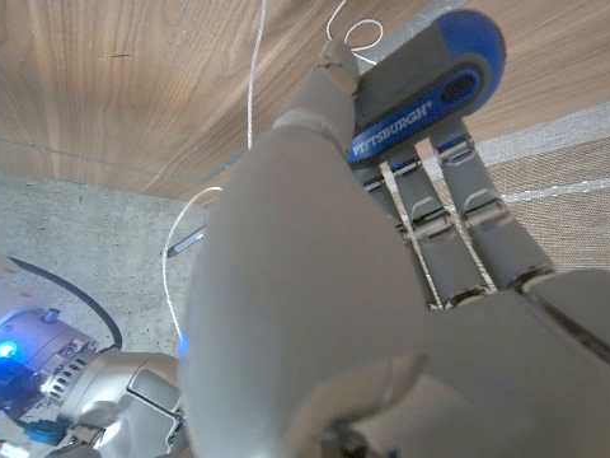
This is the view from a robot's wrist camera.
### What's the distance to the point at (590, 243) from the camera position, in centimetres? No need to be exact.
That's 30 cm.

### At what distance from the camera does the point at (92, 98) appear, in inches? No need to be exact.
Its depth is about 16 in.

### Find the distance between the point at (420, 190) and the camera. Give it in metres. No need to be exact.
Estimated at 0.12 m.

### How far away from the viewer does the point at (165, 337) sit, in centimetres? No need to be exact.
Approximately 84 cm.

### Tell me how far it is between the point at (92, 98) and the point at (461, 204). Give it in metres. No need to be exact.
Roughly 0.48 m.

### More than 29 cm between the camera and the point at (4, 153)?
yes

